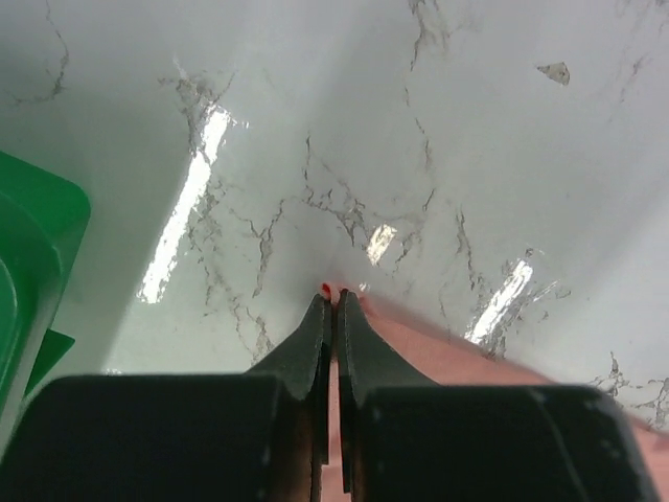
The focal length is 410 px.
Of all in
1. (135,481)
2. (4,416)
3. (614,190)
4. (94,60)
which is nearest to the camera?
(135,481)

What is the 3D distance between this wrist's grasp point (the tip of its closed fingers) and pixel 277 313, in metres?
0.022

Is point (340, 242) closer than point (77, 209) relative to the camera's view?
No

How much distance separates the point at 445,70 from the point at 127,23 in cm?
9.3

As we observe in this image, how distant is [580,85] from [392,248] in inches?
3.19

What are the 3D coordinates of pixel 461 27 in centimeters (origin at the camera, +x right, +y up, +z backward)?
(3.6, 6.7, -12.2)

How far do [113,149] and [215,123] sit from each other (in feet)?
0.107

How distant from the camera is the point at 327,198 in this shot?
0.452 ft

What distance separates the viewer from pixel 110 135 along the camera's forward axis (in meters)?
0.124

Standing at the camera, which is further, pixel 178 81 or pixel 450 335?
pixel 450 335

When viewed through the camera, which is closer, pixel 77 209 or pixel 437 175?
pixel 77 209

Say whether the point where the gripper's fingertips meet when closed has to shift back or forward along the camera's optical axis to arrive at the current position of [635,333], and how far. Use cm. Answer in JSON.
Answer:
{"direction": "forward", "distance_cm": 2.4}

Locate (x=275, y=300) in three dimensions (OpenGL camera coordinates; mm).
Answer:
(-24, -18, -151)

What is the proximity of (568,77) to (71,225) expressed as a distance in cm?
15.5

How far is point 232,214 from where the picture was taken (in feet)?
0.449

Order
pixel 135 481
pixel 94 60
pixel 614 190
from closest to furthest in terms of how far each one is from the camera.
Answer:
pixel 135 481 → pixel 94 60 → pixel 614 190

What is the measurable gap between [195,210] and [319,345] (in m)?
0.068

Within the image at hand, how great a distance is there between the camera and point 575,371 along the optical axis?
17.9cm

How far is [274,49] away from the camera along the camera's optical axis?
0.119 meters

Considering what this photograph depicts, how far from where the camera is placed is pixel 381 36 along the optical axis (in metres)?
0.121

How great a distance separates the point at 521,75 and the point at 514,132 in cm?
1.7

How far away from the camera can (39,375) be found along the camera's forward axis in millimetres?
116

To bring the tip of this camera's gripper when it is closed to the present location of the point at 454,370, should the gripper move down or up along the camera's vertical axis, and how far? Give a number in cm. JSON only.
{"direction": "down", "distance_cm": 3.0}

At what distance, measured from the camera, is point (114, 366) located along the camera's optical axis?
15.5cm

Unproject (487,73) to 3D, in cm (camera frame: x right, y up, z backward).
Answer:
(4.6, 5.6, -12.7)

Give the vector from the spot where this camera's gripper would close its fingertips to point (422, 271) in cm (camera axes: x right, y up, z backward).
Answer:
(3.2, 1.2, -0.3)

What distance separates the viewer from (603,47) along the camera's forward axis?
128mm
